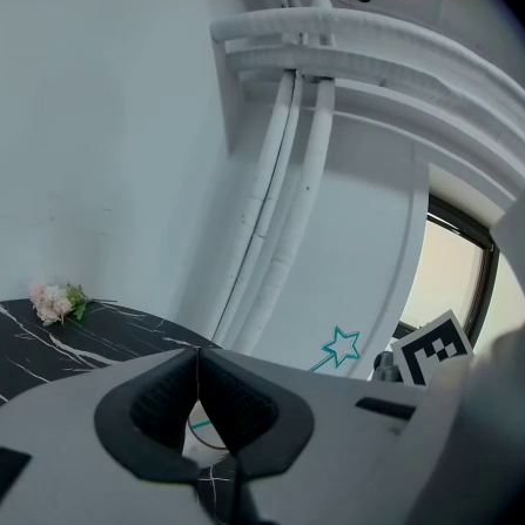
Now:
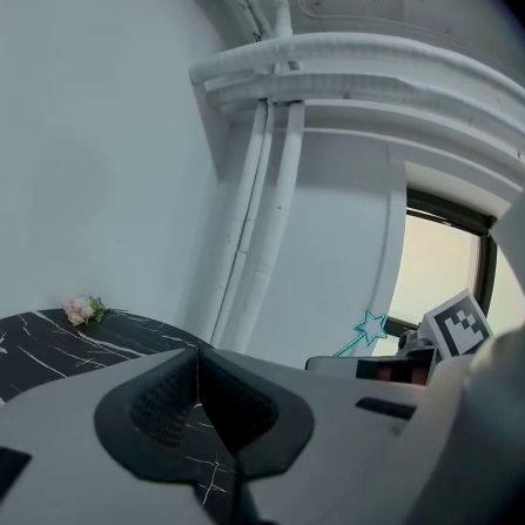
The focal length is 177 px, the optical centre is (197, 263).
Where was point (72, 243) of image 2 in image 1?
[45, 209]
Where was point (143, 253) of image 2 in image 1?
[139, 229]
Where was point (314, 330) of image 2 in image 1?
[324, 329]
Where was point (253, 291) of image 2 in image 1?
[269, 284]
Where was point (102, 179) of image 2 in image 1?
[94, 125]
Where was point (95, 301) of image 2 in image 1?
[75, 290]
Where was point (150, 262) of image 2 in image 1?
[147, 241]
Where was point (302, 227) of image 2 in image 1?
[321, 216]
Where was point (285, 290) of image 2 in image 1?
[298, 284]
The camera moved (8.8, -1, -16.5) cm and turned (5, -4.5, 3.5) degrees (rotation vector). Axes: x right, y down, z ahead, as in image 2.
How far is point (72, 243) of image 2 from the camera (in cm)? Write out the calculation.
Same point in image 1: (45, 209)
Lens distortion: too large to triangulate
Estimated depth: about 58.0 cm
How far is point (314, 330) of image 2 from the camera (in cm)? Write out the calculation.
Same point in image 1: (324, 329)
Lens distortion: too large to triangulate
Estimated depth: about 85.8 cm
